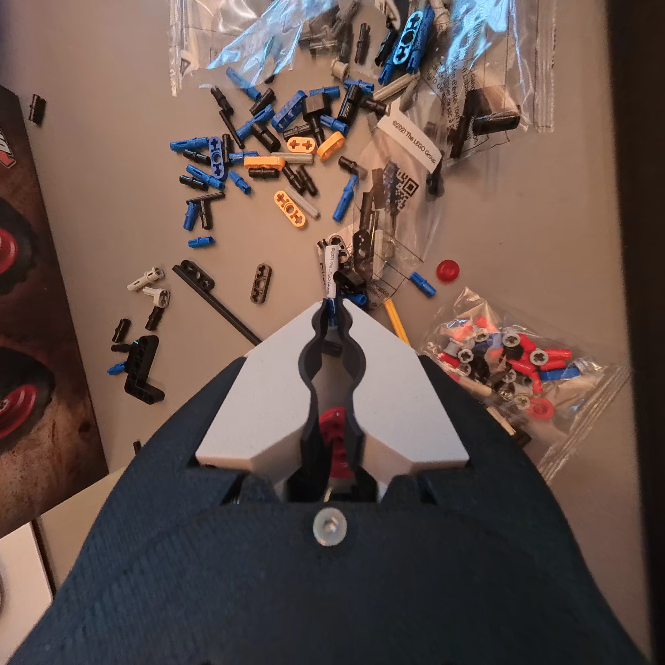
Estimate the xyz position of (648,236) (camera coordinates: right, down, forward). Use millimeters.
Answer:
(134, -41, 120)

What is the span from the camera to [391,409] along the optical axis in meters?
0.076

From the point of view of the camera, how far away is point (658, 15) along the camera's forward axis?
0.110 m

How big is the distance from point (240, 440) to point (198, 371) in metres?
0.125

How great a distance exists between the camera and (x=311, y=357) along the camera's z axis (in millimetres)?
101

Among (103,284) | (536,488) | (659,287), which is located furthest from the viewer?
(103,284)

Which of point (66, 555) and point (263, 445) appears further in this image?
point (66, 555)

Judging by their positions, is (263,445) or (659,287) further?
(659,287)

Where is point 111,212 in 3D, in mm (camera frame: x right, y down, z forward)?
(-142, -76, 179)

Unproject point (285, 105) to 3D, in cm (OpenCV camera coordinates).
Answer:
(-2.5, -12.1, 14.9)

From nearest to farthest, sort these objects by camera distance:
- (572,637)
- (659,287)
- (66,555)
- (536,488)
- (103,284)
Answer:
(572,637), (536,488), (659,287), (103,284), (66,555)

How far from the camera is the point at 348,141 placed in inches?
5.88

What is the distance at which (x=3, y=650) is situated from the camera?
0.220m

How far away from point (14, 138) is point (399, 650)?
0.992 feet

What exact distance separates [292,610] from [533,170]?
0.182 meters

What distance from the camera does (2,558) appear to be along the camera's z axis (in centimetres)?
21.3

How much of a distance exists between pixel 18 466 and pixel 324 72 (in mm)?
266

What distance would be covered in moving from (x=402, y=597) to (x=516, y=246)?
150 millimetres

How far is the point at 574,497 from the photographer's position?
141 mm

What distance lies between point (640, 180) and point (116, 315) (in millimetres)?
286

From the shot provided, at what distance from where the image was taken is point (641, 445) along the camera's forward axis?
0.435 ft

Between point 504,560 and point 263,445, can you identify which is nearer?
point 504,560

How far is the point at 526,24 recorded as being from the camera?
0.127 metres
